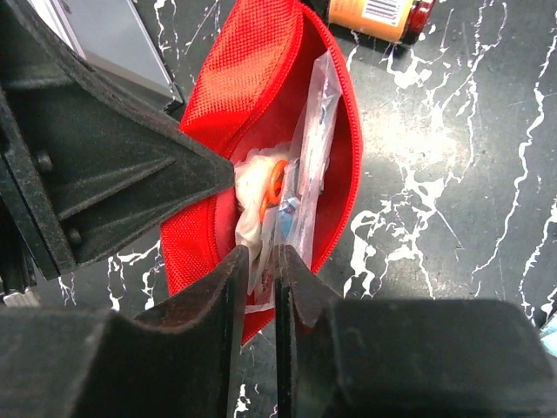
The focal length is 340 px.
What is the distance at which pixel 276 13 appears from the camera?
5.14 inches

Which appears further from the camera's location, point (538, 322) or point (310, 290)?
point (538, 322)

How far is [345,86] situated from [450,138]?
13.3 cm

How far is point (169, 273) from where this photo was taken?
15.2cm

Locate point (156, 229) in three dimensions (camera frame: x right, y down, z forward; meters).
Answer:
(-0.102, 0.014, 0.285)

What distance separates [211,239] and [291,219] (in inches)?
1.71

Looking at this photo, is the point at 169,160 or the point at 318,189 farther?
the point at 318,189

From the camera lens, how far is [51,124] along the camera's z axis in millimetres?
100

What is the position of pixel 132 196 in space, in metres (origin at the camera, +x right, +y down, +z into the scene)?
(-0.057, -0.006, 0.133)

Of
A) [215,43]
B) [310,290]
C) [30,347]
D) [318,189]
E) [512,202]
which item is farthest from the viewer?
[512,202]

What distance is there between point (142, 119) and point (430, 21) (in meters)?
0.219

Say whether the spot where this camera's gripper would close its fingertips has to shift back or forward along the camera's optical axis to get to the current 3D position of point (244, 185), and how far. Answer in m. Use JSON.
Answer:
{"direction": "forward", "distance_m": 0.025}

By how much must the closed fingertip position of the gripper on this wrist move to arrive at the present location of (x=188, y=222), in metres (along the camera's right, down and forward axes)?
(-0.033, -0.012, 0.007)

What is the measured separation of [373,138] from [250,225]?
0.127m

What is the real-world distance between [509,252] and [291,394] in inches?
9.67

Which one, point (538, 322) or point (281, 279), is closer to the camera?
point (281, 279)

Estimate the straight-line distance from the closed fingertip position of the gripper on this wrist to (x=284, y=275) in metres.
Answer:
0.047

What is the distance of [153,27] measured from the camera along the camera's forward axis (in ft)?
0.864

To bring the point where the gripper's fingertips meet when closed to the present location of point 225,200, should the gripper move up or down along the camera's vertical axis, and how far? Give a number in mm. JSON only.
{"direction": "up", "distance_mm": 23}

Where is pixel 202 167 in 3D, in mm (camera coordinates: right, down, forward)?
(-33, -19, 146)

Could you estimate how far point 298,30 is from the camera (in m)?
0.136

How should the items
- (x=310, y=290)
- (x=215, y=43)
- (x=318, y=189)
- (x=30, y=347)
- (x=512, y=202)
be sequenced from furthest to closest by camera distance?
(x=512, y=202), (x=318, y=189), (x=215, y=43), (x=310, y=290), (x=30, y=347)

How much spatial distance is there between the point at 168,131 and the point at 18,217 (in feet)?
0.178

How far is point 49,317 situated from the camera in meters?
0.033

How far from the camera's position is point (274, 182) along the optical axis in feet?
0.583

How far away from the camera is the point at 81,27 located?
16.7 centimetres

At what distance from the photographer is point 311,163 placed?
16.8 centimetres
